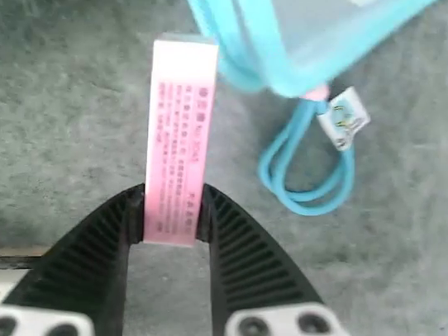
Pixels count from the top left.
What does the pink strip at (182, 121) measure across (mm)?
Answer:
18 millimetres
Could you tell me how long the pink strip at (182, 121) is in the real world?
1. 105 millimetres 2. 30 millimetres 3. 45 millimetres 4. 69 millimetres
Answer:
4
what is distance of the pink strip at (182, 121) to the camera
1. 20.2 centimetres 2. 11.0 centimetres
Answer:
2
